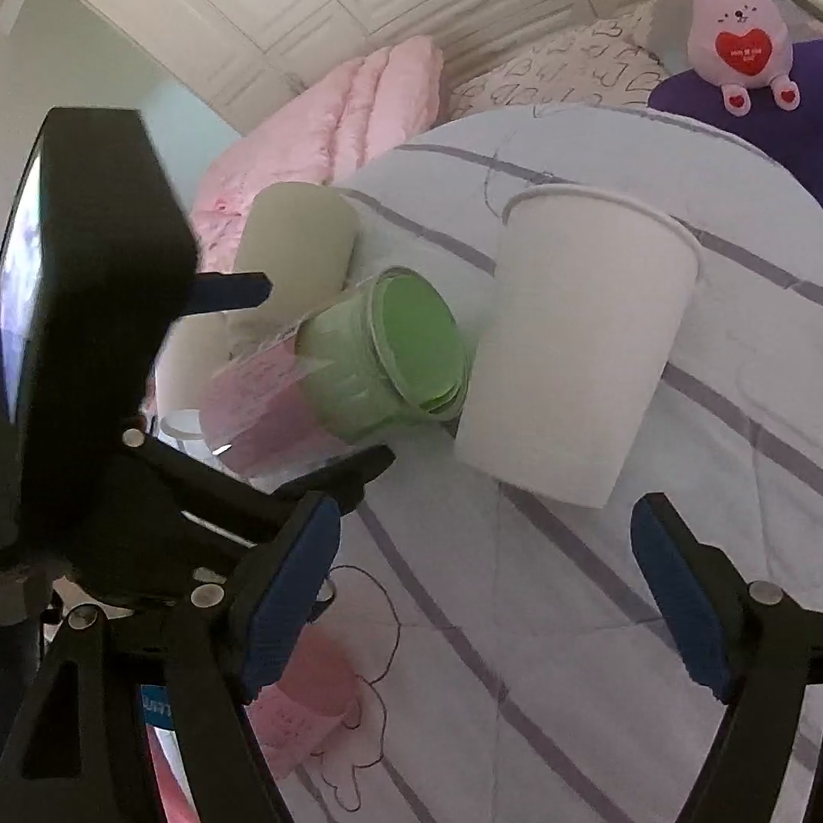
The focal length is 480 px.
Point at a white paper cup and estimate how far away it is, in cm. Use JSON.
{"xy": [596, 274], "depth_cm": 12.6}
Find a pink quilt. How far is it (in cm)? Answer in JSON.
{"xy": [377, 101], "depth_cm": 101.6}
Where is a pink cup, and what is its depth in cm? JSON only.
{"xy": [292, 717], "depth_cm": 13.5}
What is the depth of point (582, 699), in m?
0.129
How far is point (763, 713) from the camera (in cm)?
4.5
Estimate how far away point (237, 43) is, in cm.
138.0
